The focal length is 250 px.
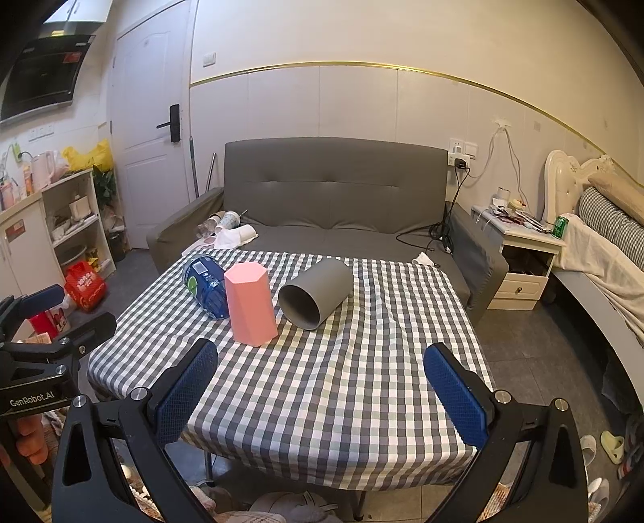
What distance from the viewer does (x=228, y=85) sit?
1.035m

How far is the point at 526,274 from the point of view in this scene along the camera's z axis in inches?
40.10

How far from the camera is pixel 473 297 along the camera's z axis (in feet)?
2.585

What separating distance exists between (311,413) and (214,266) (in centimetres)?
25.1

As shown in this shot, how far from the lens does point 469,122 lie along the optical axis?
0.972 m

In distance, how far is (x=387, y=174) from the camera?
3.594ft

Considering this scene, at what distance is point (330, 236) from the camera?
44.13 inches

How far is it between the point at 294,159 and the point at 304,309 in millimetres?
984

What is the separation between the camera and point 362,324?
1.131 feet

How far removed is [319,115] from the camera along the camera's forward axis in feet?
3.584

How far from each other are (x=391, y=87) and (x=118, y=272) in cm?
214.6

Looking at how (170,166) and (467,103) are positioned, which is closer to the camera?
(467,103)

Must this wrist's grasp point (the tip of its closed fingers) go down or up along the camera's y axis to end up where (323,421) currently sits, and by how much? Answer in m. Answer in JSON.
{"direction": "down", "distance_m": 0.115}

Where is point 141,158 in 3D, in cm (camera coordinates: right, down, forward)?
(-130.3, -80.7, 129.8)

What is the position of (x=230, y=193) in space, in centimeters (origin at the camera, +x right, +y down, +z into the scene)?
(-49.7, -42.0, 123.7)

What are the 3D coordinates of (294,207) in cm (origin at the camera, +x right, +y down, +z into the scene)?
(-13.8, -31.6, 120.6)

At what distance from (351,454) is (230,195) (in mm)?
1313

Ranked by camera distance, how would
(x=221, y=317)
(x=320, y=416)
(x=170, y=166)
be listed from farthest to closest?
(x=170, y=166) → (x=221, y=317) → (x=320, y=416)

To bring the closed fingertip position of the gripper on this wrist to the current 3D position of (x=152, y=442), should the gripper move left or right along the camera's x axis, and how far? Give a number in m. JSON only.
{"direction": "left", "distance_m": 0.046}

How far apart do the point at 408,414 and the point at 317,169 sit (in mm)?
1125

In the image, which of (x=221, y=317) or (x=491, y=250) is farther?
(x=491, y=250)

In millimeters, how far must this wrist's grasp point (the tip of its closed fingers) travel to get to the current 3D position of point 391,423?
163

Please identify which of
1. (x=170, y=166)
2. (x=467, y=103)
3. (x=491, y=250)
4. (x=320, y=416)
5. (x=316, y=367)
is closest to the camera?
(x=320, y=416)

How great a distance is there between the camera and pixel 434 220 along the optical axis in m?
1.131

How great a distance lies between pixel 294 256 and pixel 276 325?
21.6 centimetres

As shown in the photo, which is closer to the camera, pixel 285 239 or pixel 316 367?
pixel 316 367

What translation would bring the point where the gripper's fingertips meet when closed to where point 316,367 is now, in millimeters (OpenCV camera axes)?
(-8, 79, 150)
